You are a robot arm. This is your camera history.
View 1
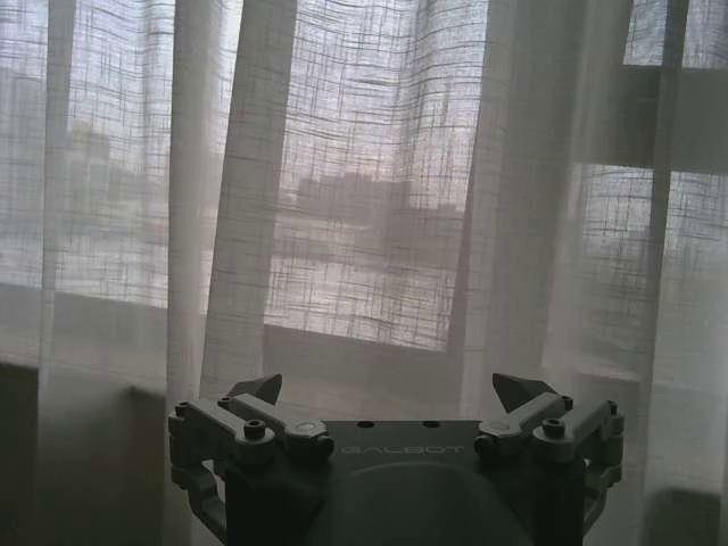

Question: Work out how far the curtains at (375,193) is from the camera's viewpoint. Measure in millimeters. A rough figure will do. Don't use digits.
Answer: four hundred ninety-six millimetres

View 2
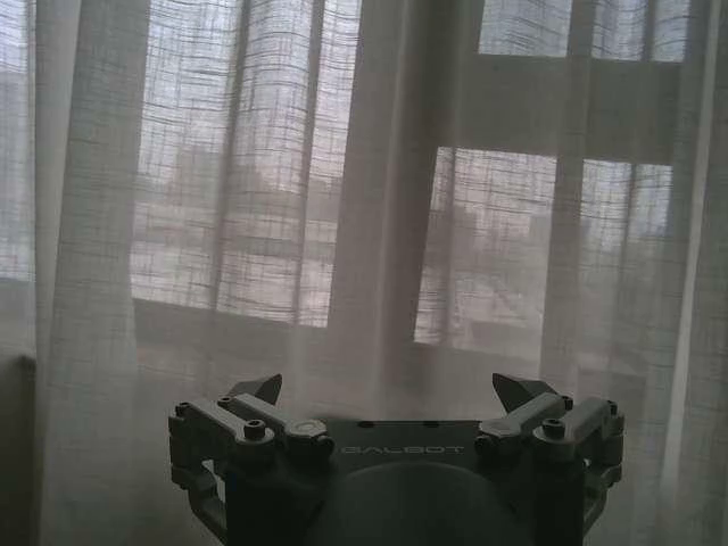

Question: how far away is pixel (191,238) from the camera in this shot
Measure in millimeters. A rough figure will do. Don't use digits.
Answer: five hundred fifty millimetres

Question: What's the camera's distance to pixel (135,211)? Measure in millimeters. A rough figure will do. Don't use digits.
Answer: five hundred forty-two millimetres

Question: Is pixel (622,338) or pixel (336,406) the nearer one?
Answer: pixel (622,338)

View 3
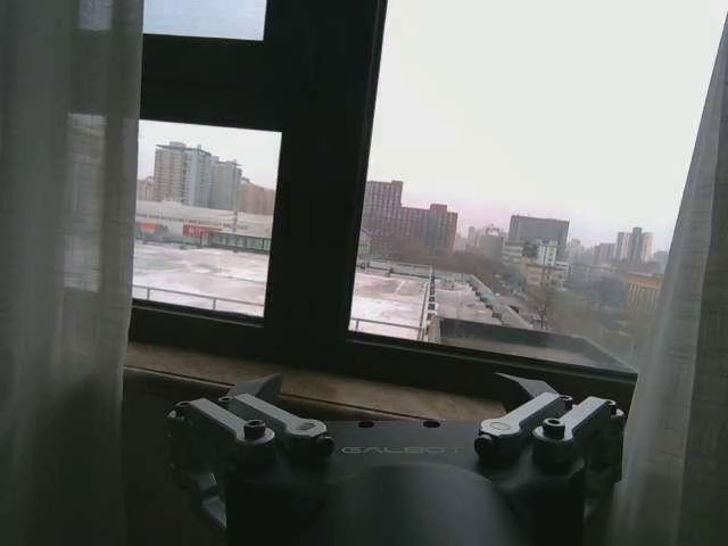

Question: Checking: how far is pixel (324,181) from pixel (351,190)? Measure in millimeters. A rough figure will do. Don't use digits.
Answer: thirty-five millimetres

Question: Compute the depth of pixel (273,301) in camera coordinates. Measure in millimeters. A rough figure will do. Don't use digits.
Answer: five hundred ninety-one millimetres

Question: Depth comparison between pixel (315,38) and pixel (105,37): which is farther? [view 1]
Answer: pixel (105,37)

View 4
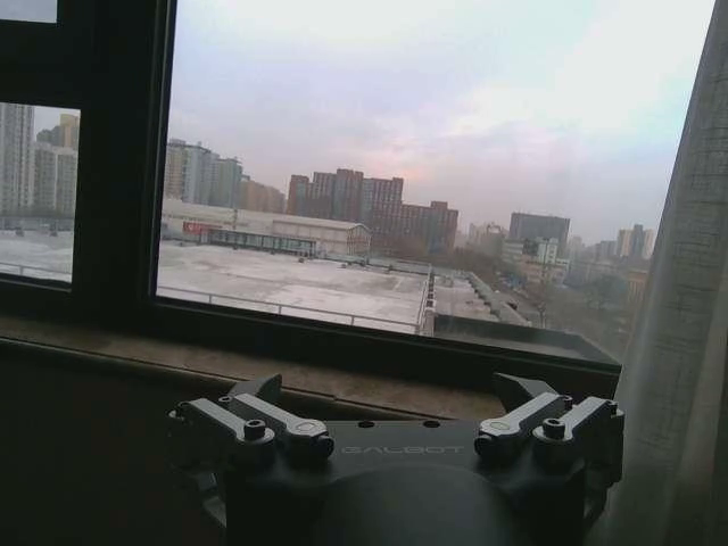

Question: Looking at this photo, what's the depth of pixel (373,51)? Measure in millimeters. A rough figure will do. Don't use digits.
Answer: five hundred sixty-three millimetres

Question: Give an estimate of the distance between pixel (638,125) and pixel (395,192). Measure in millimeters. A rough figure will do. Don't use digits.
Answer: two hundred ninety-nine millimetres

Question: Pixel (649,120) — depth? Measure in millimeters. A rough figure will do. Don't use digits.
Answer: five hundred thirty-one millimetres

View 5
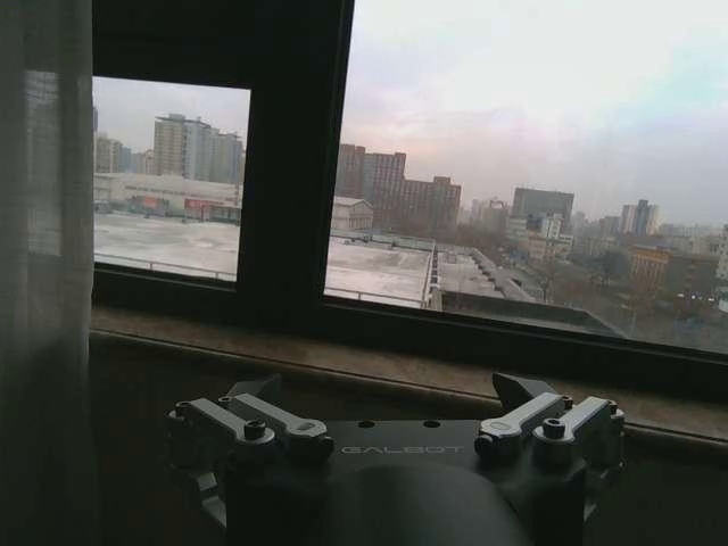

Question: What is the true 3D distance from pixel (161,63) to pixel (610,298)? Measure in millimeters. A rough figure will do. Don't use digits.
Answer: six hundred forty-eight millimetres

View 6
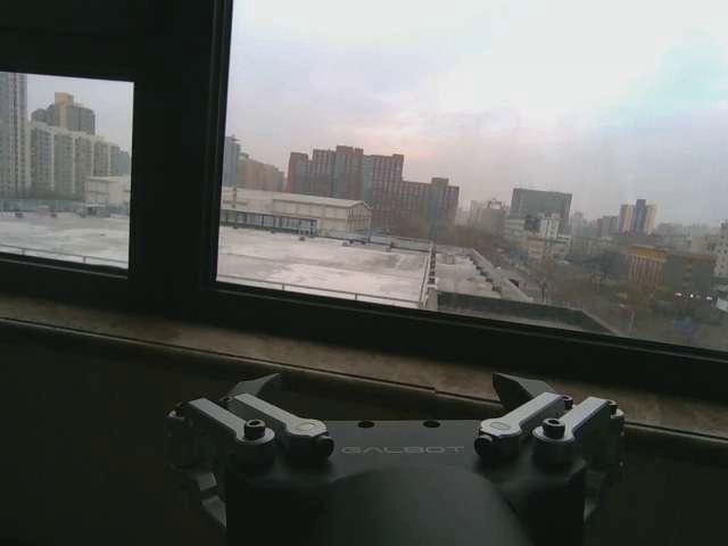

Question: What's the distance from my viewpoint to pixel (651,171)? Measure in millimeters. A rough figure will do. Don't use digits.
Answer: five hundred twenty-five millimetres

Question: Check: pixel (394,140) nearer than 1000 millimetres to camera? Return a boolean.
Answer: true

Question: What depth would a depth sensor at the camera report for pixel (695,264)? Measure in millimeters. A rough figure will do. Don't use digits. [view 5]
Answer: five hundred twenty-six millimetres

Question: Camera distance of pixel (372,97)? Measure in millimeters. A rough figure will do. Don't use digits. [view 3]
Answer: five hundred sixty-one millimetres

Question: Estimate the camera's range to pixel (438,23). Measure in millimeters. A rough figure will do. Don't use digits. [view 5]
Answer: five hundred twenty-six millimetres

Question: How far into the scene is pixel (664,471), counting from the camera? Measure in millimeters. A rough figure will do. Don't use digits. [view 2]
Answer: four hundred fifty-six millimetres

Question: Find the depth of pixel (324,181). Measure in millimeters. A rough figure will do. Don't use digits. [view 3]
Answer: five hundred sixty-nine millimetres

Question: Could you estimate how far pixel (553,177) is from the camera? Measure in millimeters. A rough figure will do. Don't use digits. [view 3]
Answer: five hundred forty-two millimetres

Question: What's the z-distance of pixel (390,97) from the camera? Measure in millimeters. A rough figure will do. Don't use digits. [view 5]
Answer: five hundred forty-seven millimetres

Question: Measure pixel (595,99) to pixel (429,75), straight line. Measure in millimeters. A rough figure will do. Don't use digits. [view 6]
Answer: one hundred ninety-four millimetres

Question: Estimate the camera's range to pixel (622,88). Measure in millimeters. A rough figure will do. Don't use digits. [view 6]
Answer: five hundred fourteen millimetres

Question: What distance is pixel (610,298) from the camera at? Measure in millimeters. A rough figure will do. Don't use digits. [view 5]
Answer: five hundred forty-four millimetres

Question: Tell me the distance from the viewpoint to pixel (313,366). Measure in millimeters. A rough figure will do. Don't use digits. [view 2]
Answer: five hundred forty millimetres

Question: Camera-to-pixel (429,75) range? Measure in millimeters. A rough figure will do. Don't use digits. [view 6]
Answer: five hundred thirty-four millimetres

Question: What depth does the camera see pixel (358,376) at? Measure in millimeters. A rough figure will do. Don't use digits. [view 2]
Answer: five hundred forty-nine millimetres

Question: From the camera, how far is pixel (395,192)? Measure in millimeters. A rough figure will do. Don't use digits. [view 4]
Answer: five hundred sixty-three millimetres

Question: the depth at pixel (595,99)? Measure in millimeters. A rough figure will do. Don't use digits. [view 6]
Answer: five hundred eighteen millimetres

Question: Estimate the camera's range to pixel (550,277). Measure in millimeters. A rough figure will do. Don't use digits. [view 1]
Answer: five hundred five millimetres

